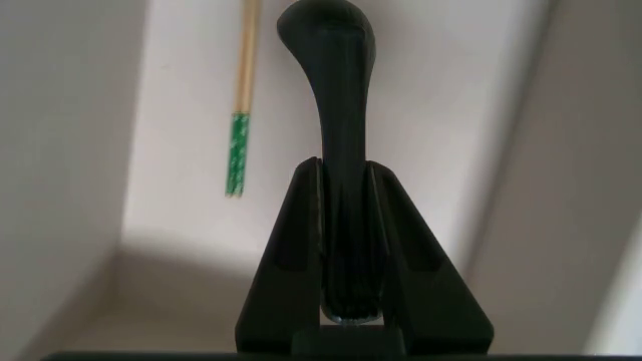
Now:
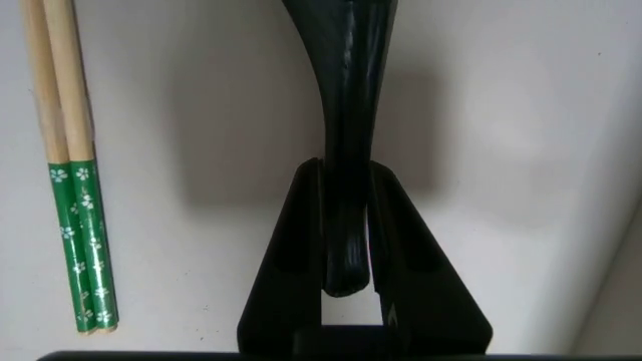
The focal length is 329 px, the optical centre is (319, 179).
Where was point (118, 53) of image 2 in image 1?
[266, 70]
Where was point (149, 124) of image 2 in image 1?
[273, 101]
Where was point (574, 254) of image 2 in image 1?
[480, 188]
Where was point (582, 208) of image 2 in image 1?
[482, 162]
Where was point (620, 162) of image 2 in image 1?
[499, 138]
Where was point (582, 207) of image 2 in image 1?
[482, 161]
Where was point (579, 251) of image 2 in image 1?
[483, 187]
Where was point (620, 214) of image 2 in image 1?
[502, 166]
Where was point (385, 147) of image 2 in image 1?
[378, 120]
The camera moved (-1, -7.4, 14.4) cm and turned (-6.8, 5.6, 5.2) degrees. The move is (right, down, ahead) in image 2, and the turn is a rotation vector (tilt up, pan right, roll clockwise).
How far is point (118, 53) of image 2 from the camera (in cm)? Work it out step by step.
Same point in image 1: (266, 70)
Lens distortion: small
Without the rotation = (266, 70) rotated by (6.8, -5.6, -5.2) degrees = (217, 29)
Shift in x = 217 − 118 = 99 px
Pixels from centre = 217 − 319 = -102 px
Depth = (focal length × move right − pixels from centre × move ahead) ÷ shift = (329 × (-1) − (-102) × 14.4) ÷ 99 = (-329 − (-1468.8)) ÷ 99 = 1139.8 ÷ 99 = 11.5 cm
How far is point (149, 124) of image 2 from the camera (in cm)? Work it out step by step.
Same point in image 1: (273, 101)
Lens distortion: small
Without the rotation = (273, 101) rotated by (6.8, -5.6, -5.2) degrees = (228, 63)
Shift in x = 228 − 149 = 79 px
Pixels from centre = 228 − 319 = -91 px
Depth = (focal length × move right − pixels from centre × move ahead) ÷ shift = (329 × (-1) − (-91) × 14.4) ÷ 79 = (-329 − (-1310.4)) ÷ 79 = 981.4 ÷ 79 = 12.4 cm
